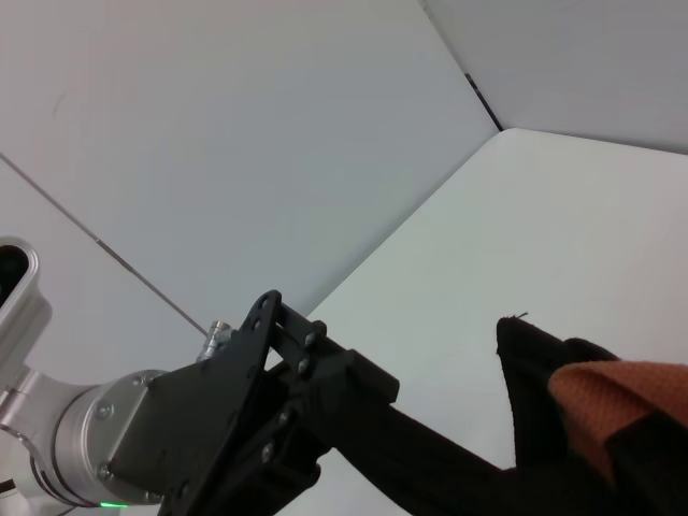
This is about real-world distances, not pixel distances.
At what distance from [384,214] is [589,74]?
26.7cm

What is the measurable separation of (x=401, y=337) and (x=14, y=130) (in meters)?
0.382

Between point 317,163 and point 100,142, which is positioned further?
point 317,163

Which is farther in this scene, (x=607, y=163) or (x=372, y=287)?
(x=372, y=287)

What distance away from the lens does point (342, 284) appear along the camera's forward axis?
0.717 m

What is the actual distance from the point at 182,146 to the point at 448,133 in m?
0.293

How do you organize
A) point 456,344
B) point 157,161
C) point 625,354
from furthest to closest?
point 157,161
point 456,344
point 625,354

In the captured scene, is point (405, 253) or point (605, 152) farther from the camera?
point (405, 253)

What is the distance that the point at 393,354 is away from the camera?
57.7cm

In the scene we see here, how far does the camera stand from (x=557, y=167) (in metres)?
0.619

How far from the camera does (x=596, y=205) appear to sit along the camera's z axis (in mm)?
544

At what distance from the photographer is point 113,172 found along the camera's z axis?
23.95 inches

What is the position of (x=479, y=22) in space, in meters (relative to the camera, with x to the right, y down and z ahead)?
(0.121, -0.224, 0.616)

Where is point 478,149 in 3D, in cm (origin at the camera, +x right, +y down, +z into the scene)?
(14.6, -12.6, 74.6)

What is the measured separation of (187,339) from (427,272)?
0.861 ft

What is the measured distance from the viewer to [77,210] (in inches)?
23.88

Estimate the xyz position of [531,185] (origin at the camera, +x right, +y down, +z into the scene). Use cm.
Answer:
(17.2, -7.1, 62.5)

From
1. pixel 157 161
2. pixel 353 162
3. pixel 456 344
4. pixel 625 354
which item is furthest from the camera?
pixel 353 162

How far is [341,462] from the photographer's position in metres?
0.523

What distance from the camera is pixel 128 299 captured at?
0.650 meters

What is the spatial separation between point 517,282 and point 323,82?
28.5cm

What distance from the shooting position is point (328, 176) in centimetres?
69.3

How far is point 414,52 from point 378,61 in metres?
0.042
